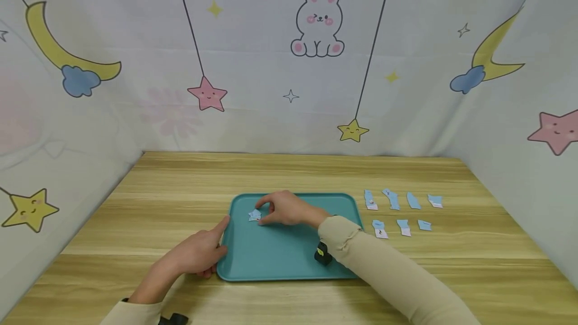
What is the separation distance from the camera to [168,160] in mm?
659

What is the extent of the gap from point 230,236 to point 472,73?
0.702 m

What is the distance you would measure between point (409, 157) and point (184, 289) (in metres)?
0.700

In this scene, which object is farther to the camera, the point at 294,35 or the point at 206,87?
the point at 206,87

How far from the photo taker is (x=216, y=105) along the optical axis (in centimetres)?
59.4

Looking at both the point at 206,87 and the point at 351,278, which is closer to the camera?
the point at 351,278

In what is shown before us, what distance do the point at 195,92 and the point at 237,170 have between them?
25.5 cm

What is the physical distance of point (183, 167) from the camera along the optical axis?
640 millimetres

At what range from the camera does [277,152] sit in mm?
709

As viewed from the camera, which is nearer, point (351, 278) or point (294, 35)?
point (351, 278)

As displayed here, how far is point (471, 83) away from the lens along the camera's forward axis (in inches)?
21.76

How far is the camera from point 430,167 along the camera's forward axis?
26.20 inches

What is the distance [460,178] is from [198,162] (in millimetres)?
761

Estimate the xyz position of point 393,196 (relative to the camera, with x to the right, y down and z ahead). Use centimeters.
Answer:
(26.2, 10.0, 57.4)

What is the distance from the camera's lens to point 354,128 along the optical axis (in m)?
0.638

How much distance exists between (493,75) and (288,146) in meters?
0.566

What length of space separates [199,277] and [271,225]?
0.561 ft

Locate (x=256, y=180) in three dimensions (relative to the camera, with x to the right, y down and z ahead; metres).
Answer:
(-0.100, 0.056, 0.605)

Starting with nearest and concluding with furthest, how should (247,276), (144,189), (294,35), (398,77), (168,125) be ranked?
(247,276)
(294,35)
(398,77)
(144,189)
(168,125)

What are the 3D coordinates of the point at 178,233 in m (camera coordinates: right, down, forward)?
(-0.248, 0.170, 0.479)

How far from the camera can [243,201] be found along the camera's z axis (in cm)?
54.2

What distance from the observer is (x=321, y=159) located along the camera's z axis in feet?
2.245

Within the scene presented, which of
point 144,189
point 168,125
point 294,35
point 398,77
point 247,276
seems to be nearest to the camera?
point 247,276
